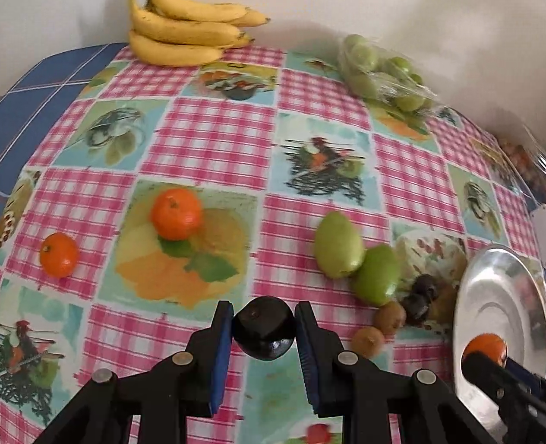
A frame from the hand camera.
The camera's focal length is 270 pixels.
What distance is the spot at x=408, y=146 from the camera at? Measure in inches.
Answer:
Approximately 12.5in.
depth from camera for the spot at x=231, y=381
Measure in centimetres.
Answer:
Approximately 15.8cm.
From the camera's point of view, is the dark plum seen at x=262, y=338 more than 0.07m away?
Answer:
Yes.
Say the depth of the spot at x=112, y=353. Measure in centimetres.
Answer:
Approximately 15.0cm.
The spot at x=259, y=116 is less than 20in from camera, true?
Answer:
Yes.
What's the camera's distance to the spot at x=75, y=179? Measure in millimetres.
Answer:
Approximately 214mm.
